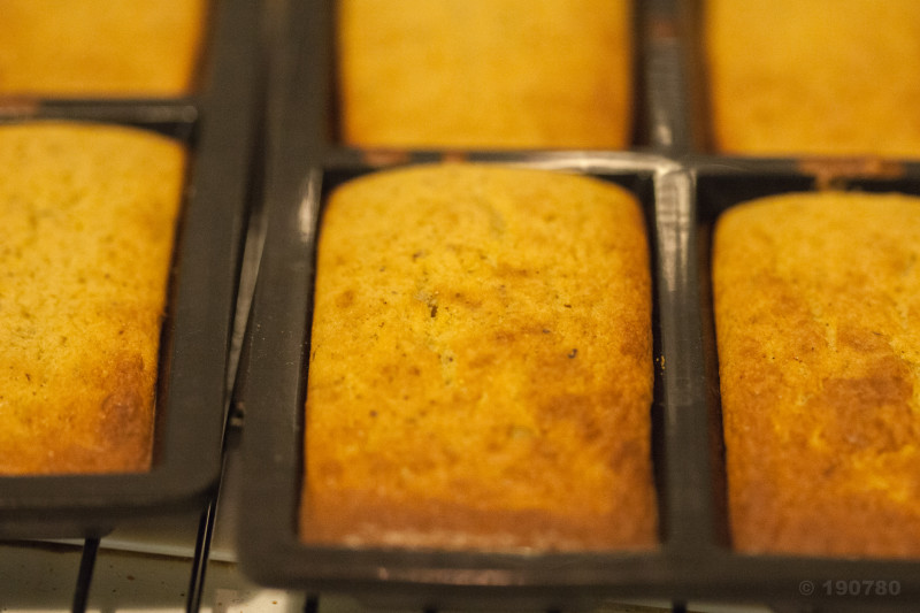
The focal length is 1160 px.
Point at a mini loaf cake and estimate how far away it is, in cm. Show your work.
Pixel: (480, 365)
Opposite edges: (476, 548), (483, 168)
Size in the image = √((483 − 476)² + (548 − 168)²) = 380 px
Real size ≈ 7.0 cm
Depth = focal length × real size / size in the image = 1160 × 7.0 / 380 = 21.4 cm
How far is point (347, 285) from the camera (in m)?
0.225
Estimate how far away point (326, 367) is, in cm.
21.6
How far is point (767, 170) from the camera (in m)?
0.242
